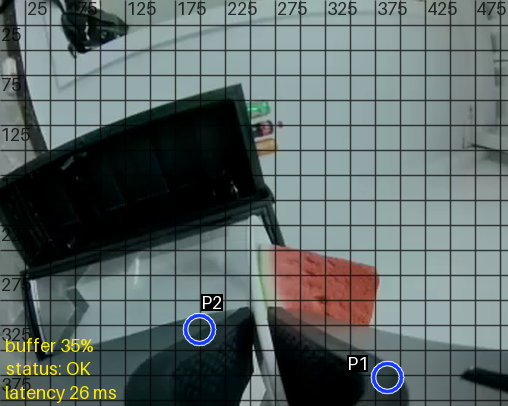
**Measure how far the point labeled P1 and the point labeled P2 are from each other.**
5.3cm

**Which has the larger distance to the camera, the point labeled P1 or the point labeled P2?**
the point labeled P2

